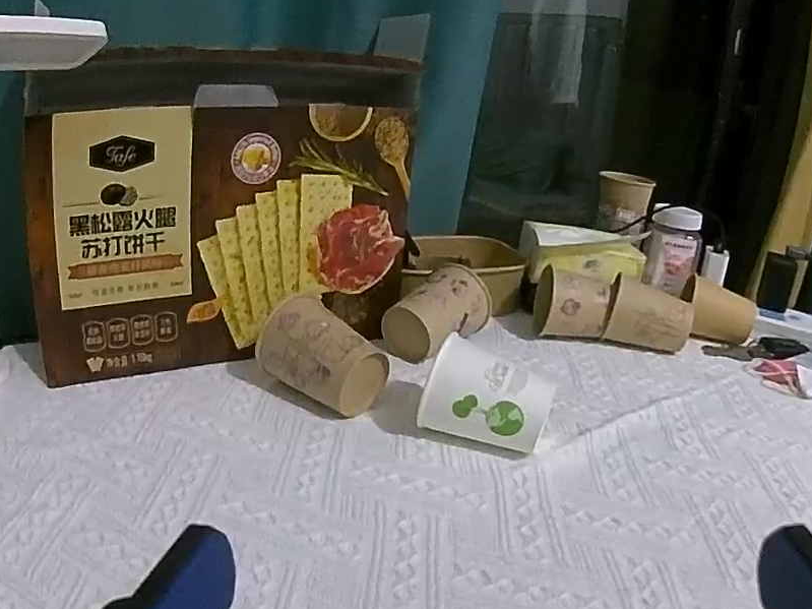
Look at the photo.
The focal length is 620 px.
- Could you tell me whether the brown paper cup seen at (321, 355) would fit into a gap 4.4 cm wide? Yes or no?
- No.
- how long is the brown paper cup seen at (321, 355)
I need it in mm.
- 103 mm.
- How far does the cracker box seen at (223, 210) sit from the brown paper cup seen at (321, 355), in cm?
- Just about 14.5 cm.
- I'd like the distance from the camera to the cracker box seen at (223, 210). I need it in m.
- 0.450 m from the camera.
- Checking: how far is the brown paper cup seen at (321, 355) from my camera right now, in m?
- 0.438 m, roughly.
